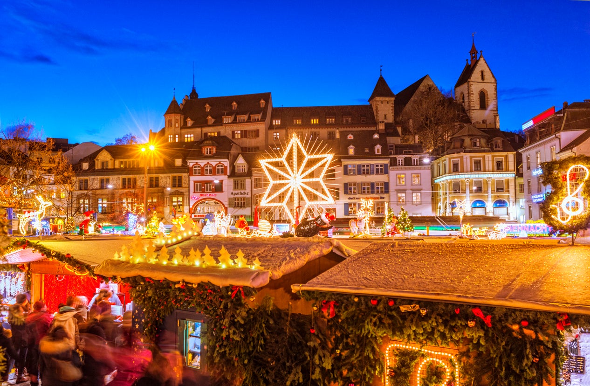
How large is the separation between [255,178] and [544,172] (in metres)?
45.8

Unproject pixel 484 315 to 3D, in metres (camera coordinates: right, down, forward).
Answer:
(2.02, 1.30, 4.75)

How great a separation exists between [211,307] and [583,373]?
16.2 ft

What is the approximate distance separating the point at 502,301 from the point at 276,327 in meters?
3.10

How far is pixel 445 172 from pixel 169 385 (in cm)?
4856

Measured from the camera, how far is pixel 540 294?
4.53 meters

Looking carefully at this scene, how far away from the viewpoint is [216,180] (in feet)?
174

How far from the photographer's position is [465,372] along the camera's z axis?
5.02 metres

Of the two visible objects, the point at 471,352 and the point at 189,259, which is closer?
the point at 471,352

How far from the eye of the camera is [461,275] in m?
5.47

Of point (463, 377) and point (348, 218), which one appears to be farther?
point (348, 218)

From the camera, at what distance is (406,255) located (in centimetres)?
663

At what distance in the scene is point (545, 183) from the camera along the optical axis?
7.61 metres

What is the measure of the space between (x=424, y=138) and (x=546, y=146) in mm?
28277

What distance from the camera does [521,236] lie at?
80.4 feet

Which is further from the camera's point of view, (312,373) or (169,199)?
(169,199)

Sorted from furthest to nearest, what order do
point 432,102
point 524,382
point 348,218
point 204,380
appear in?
point 432,102 → point 348,218 → point 204,380 → point 524,382

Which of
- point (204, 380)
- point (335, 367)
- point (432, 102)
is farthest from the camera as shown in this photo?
point (432, 102)

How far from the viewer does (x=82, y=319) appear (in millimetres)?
9297

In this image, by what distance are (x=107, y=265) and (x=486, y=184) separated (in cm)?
4822

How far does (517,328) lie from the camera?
464 centimetres

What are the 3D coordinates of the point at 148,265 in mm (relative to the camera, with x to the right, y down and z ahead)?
(-2523, 1251, 7734)

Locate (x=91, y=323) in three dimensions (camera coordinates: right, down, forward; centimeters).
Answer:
(-370, 237, 813)
